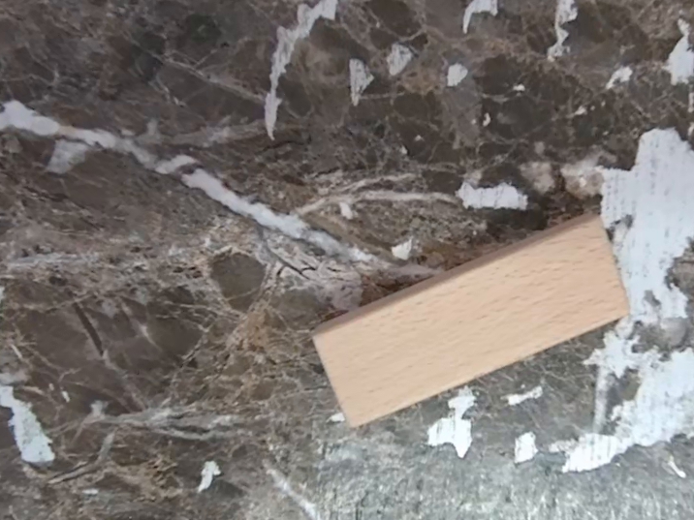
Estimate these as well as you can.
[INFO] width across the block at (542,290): 1.2 inches
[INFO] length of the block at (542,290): 3.5 inches
